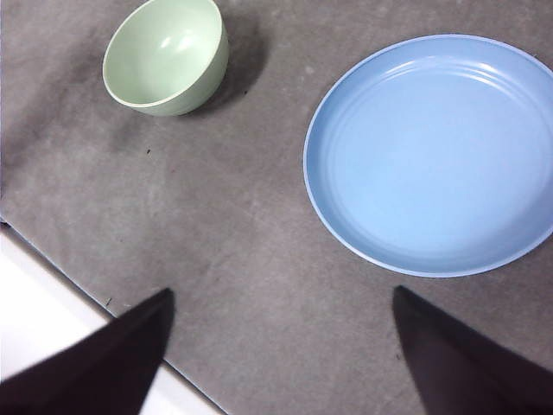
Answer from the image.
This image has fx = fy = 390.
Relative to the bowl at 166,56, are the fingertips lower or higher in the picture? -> Lower.
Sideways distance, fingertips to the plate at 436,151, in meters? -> Right: 0.123 meters.
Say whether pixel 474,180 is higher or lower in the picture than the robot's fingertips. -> Higher.
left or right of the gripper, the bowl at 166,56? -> Left.
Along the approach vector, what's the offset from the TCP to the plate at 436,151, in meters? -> ~0.205 meters.
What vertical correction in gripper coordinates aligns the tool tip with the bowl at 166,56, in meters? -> Up: 0.070 meters.
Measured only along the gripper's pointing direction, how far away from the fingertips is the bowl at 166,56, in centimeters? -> ~36.7 centimeters.
